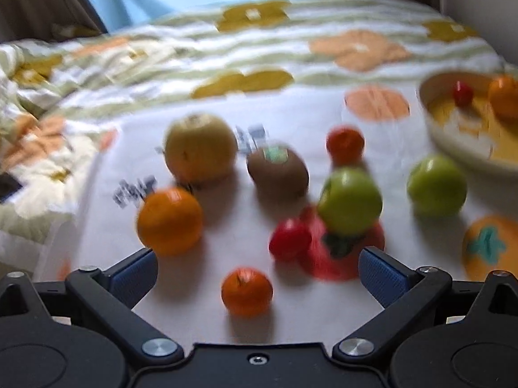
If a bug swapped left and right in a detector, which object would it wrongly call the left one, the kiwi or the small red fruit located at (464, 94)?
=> the small red fruit
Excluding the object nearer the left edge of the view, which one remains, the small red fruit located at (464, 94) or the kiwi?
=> the small red fruit
